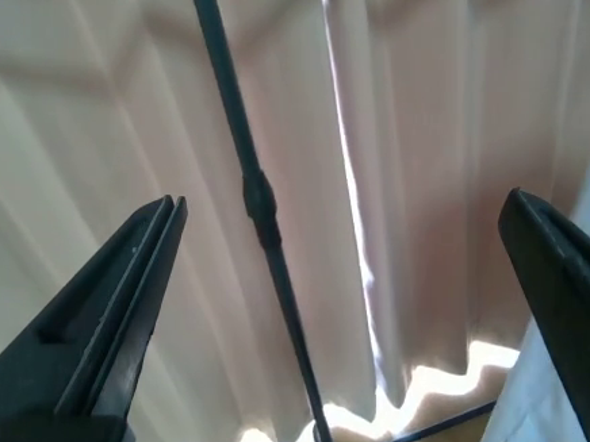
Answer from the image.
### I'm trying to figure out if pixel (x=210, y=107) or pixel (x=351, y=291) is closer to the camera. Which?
pixel (x=210, y=107)

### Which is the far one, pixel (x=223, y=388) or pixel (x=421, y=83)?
pixel (x=223, y=388)

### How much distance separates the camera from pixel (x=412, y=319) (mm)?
888 mm

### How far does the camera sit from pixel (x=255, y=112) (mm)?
587 mm

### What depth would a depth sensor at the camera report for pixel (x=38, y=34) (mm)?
464 mm

